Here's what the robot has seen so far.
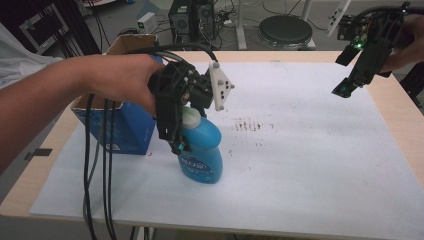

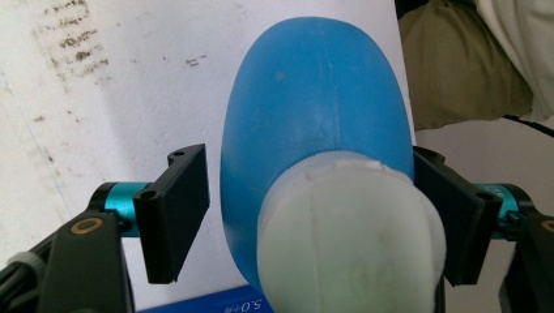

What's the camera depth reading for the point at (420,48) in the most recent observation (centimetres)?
35.5 cm
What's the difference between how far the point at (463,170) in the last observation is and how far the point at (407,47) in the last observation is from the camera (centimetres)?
62.5 cm
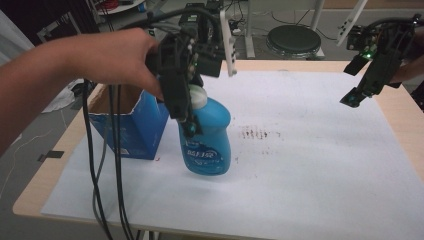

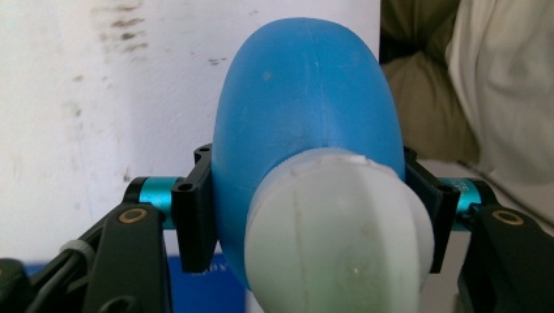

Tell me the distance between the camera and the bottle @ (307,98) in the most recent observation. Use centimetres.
7.9 cm
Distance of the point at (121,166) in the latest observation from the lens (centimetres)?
28.1 cm
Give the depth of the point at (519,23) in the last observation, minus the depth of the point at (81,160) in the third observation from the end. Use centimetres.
8.0 cm
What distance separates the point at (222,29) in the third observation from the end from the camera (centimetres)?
21.2 cm
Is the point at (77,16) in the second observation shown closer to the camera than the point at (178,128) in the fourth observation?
yes
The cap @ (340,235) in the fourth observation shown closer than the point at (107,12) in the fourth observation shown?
yes
